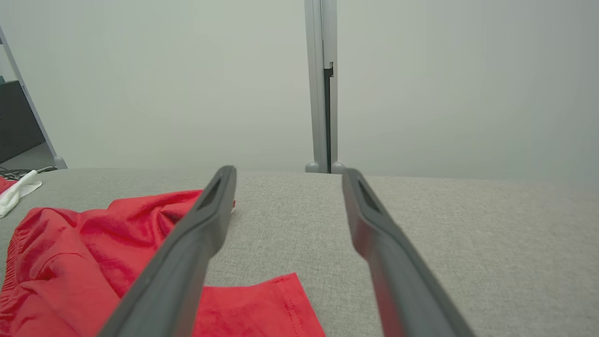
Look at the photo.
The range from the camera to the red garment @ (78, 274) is 20 cm.
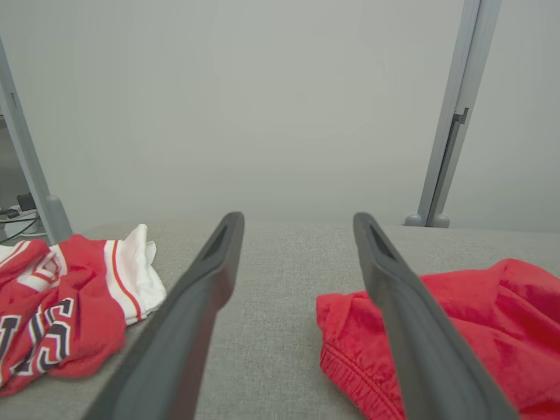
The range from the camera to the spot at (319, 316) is 21 cm.
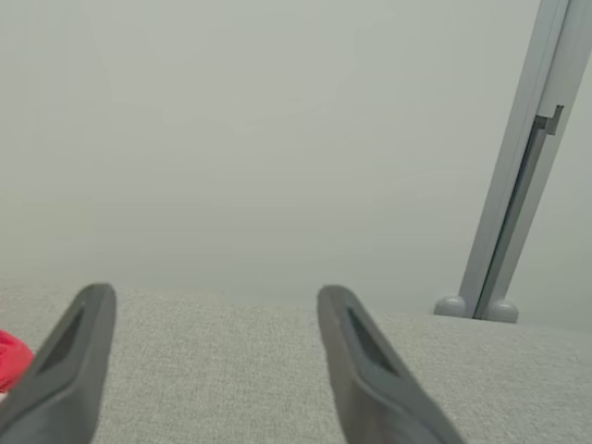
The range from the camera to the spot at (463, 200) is 70 cm.
